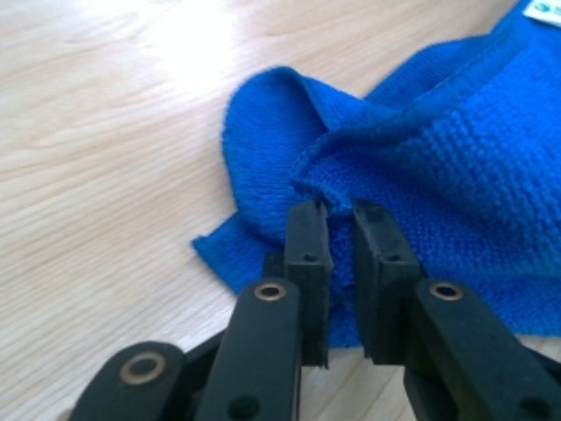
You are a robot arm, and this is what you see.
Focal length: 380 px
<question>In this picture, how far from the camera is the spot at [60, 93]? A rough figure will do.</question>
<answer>About 156 mm from the camera.</answer>
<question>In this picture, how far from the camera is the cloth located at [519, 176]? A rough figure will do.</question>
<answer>About 99 mm from the camera.</answer>
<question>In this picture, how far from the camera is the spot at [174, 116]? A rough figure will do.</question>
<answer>About 154 mm from the camera.</answer>
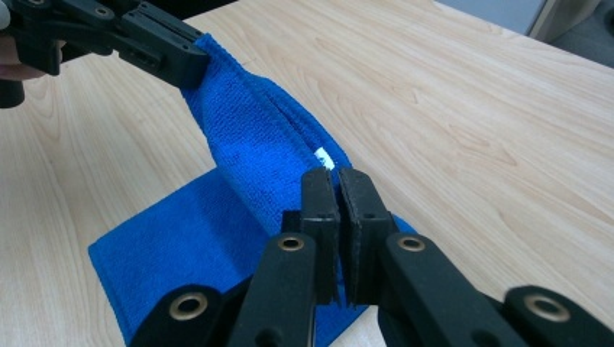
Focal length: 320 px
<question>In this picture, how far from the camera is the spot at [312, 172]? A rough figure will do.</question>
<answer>About 100 mm from the camera.</answer>
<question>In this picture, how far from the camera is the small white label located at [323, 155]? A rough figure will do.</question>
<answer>About 133 mm from the camera.</answer>
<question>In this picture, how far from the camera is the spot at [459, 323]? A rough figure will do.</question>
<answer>About 47 mm from the camera.</answer>
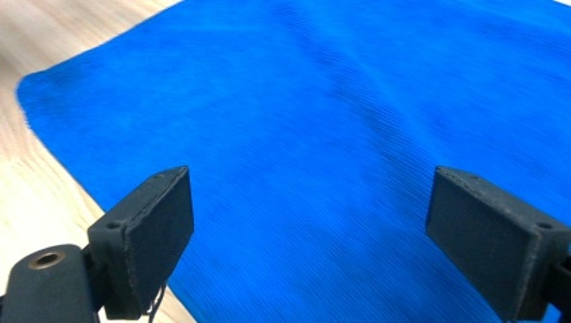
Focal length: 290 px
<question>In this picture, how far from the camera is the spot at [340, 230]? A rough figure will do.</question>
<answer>About 130 mm from the camera.</answer>
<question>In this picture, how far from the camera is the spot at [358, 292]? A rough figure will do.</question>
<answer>About 117 mm from the camera.</answer>
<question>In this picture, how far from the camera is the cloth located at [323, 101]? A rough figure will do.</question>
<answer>About 169 mm from the camera.</answer>
